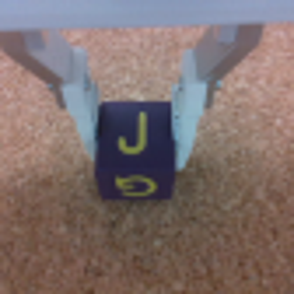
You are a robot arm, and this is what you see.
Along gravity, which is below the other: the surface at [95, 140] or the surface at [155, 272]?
It's the surface at [155, 272].
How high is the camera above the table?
The camera is at 177 mm.
